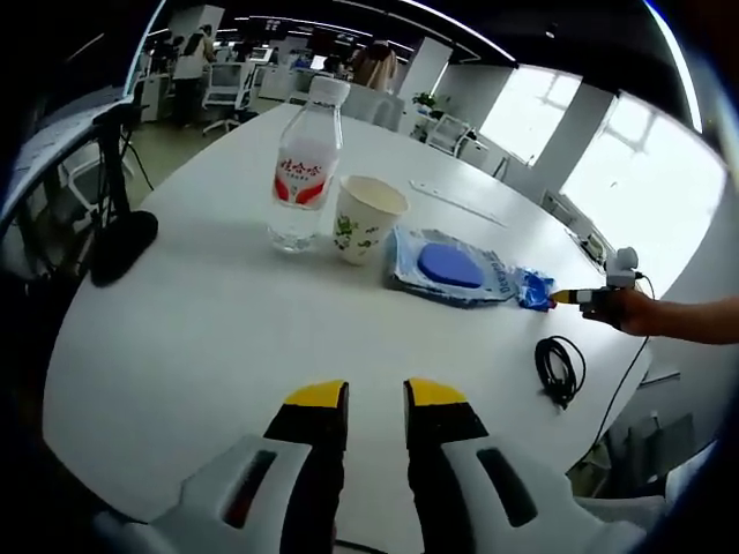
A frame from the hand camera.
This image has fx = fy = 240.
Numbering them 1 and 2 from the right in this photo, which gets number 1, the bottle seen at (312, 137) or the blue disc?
The blue disc.
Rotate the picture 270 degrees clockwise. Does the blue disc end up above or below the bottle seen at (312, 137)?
Above.
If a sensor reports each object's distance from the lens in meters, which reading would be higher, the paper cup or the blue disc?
The blue disc.
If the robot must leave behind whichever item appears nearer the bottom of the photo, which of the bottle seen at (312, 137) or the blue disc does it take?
The bottle.
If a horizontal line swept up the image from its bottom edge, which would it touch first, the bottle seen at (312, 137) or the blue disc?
The blue disc.
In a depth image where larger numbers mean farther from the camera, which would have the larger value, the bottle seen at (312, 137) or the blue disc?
The blue disc.
